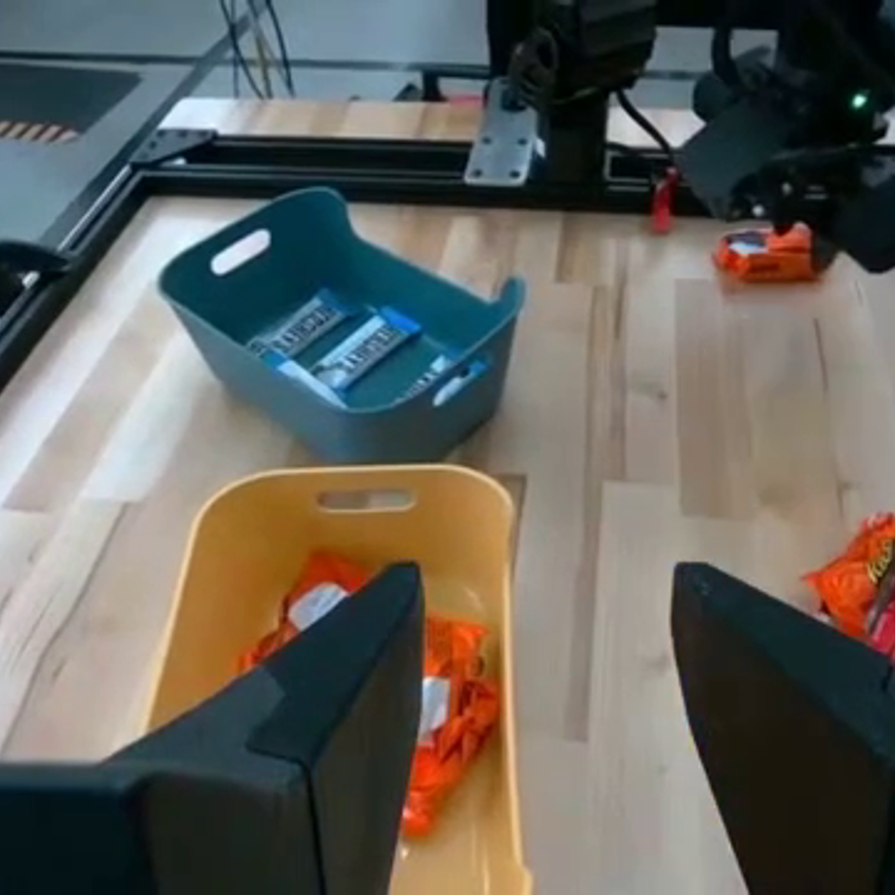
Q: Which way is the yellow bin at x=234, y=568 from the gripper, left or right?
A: Left, no doubt.
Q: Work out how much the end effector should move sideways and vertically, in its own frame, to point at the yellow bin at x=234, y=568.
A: Move 12.5 cm to the left and 12.4 cm down.
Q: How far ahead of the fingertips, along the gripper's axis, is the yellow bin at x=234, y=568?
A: The yellow bin at x=234, y=568 is 24.1 cm ahead.
